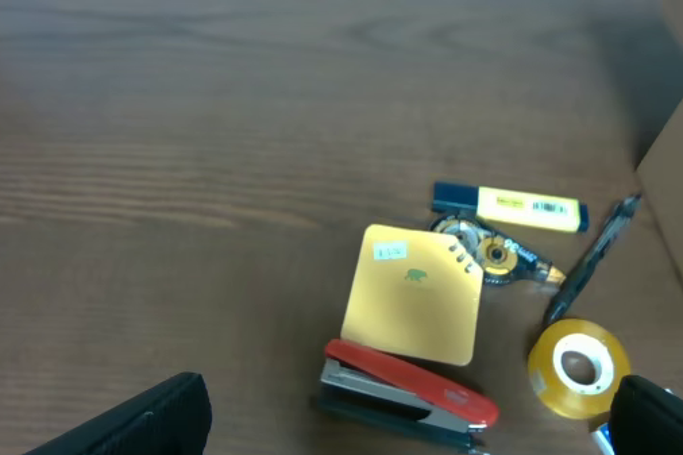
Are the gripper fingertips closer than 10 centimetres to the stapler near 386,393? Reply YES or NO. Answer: NO
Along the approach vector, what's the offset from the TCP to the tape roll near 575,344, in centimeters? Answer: Around 13.8 centimetres
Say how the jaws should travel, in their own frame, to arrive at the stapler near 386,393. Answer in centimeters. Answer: Left 1.1 centimetres, then down 10.8 centimetres, then forward 10.9 centimetres
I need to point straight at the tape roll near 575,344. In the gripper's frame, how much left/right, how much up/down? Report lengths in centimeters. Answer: Right 10.1 centimetres, then down 9.7 centimetres
